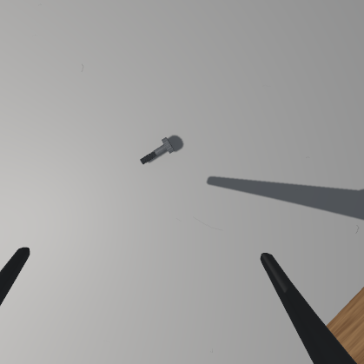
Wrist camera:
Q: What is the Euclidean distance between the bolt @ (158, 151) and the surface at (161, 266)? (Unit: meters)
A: 0.089 meters.
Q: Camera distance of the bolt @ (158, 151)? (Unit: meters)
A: 0.217 meters.
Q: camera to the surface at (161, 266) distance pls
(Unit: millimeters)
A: 231 millimeters.
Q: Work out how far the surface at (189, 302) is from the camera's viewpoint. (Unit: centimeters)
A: 23.1 centimeters.
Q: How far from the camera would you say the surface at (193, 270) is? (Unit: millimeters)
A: 229 millimeters.
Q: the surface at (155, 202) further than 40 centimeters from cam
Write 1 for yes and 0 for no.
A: 0
